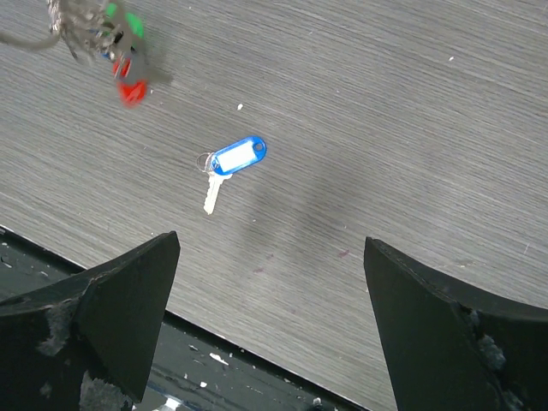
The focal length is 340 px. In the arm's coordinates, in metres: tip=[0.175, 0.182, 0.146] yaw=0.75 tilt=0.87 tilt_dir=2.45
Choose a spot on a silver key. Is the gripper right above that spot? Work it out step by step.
Silver key: pixel (216, 180)
Spot straight below the gripper: (296, 225)
Offset right in the picture ≈ -0.069 m
Offset up in the picture ≈ 0.038 m
Picture right, in the arm's axes = (cos(yaw), sin(yaw)) = (cos(0.75), sin(0.75)) = (0.732, 0.682)
Picture up, in the arm's axes = (-sin(yaw), cos(yaw)) = (-0.682, 0.732)
Move = offset right · picture right + offset up · picture up = -0.069 · (0.732, 0.682) + 0.038 · (-0.682, 0.732) = (-0.076, -0.019) m
New position = tip + move = (0.175, 0.182) + (-0.076, -0.019) = (0.099, 0.163) m
Length of the move = √((-0.076)² + (-0.019)²) = 0.078 m
Lined up (within 0.02 m)? 0.078 ≥ 0.02, so no
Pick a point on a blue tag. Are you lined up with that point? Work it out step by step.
Blue tag: pixel (248, 151)
Spot straight below the gripper: (296, 225)
Offset right in the picture ≈ -0.040 m
Offset up in the picture ≈ 0.060 m
Picture right, in the arm's axes = (cos(yaw), sin(yaw)) = (cos(0.75), sin(0.75)) = (0.732, 0.682)
Picture up, in the arm's axes = (-sin(yaw), cos(yaw)) = (-0.682, 0.732)
Move = offset right · picture right + offset up · picture up = -0.040 · (0.732, 0.682) + 0.060 · (-0.682, 0.732) = (-0.070, 0.017) m
New position = tip + move = (0.175, 0.182) + (-0.070, 0.017) = (0.105, 0.199) m
Length of the move = √((-0.070)² + 0.017²) = 0.072 m
Lined up (within 0.02 m)? 0.072 ≥ 0.02, so no
